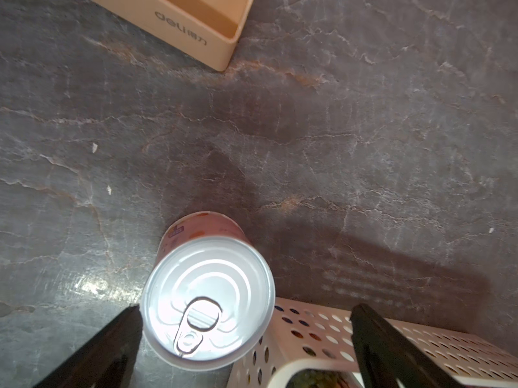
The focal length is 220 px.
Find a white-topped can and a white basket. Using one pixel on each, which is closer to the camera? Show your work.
White-topped can: at (208, 293), depth: about 12.4 cm
White basket: at (476, 362), depth: about 19.0 cm
Compare the depths: 12.4 < 19.0
Answer: white-topped can
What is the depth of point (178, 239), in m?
0.129
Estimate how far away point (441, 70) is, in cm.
22.0
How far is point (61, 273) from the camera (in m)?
0.157
